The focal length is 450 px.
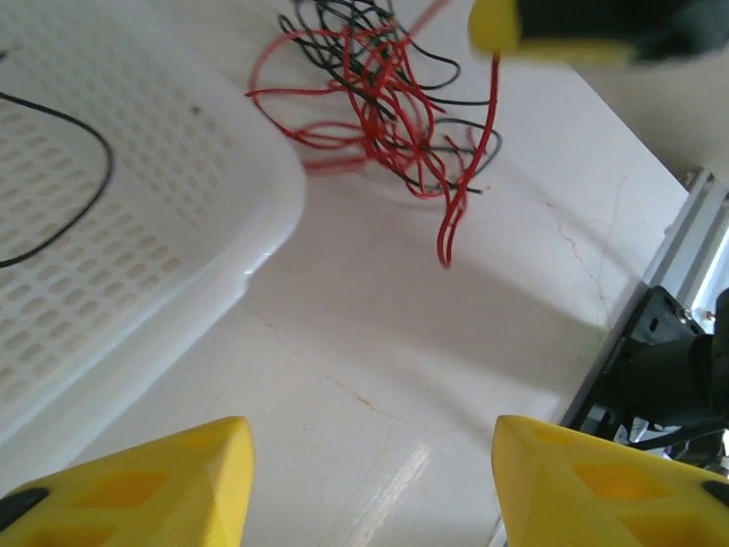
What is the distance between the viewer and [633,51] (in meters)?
0.144

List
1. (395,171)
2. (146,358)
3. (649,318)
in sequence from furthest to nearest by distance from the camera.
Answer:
(649,318)
(395,171)
(146,358)

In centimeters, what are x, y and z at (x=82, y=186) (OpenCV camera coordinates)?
(-16.3, -5.0, 25.5)

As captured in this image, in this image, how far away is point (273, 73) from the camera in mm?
340

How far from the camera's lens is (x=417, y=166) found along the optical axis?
35.9 cm

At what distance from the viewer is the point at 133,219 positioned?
0.854 feet

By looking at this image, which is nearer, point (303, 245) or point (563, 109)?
point (303, 245)

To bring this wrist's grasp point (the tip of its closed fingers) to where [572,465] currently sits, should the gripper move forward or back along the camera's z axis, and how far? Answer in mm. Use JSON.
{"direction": "back", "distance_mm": 24}

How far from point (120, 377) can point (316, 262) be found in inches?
6.60

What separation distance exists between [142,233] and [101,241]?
22 millimetres

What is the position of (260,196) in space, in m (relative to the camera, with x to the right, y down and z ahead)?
(-0.046, -0.034, 0.198)

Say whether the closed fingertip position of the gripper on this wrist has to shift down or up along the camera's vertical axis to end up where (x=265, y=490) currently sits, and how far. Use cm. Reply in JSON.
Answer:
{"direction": "down", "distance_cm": 8.4}

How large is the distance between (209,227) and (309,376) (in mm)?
106

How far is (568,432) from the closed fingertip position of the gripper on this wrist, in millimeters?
38

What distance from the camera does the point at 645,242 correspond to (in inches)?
17.02

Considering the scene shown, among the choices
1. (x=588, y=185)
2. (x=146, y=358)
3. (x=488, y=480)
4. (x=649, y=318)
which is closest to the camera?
(x=146, y=358)

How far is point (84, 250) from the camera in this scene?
245 millimetres

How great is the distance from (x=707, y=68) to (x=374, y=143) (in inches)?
15.21

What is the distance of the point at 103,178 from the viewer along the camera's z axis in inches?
10.25

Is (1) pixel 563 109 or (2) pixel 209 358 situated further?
(1) pixel 563 109

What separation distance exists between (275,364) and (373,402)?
0.217 ft

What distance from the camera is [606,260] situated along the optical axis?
0.404m

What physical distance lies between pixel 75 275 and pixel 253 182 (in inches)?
4.68

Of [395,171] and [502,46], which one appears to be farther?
[395,171]

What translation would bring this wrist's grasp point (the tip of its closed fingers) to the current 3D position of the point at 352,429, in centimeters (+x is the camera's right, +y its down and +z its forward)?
(-0.9, 6.0, 17.8)

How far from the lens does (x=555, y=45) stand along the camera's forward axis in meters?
0.152

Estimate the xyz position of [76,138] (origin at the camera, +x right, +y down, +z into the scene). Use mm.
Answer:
(-168, -78, 259)
